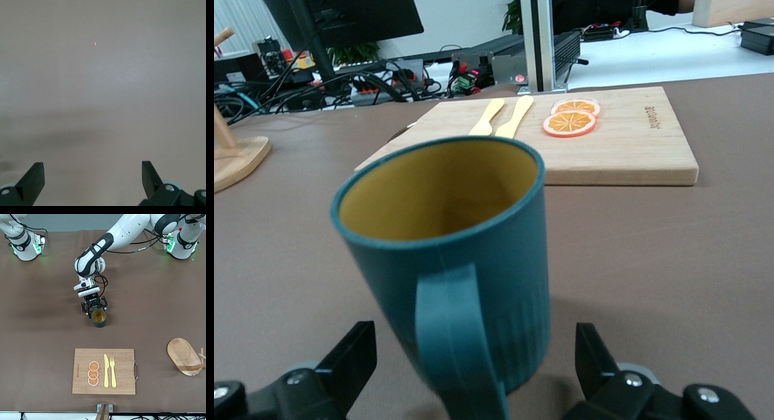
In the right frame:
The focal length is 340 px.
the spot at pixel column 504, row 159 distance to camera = 156 millimeters
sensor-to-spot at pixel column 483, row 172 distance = 165 millimeters
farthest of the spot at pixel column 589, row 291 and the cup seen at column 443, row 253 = the spot at pixel column 589, row 291
